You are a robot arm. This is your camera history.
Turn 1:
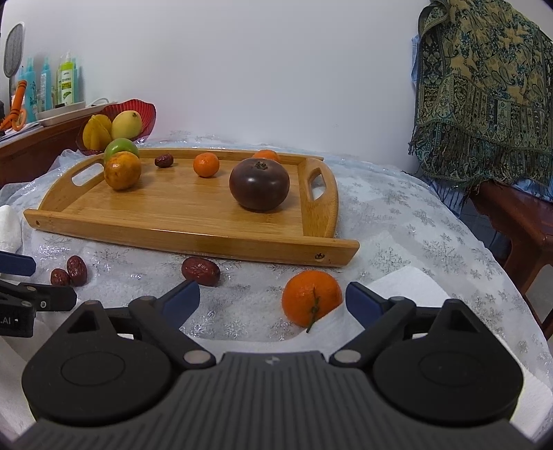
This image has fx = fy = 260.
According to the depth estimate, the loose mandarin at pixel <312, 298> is 15 centimeters from the camera.
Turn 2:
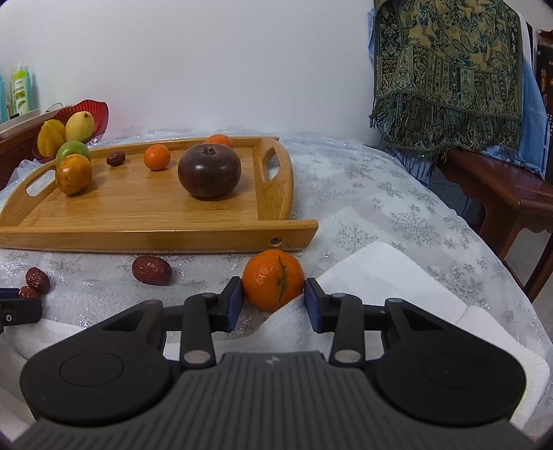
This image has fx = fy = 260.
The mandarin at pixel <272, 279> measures 4 centimeters across.
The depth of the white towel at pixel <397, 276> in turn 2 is 18 centimeters.
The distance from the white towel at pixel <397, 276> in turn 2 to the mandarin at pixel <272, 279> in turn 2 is 11 centimeters.
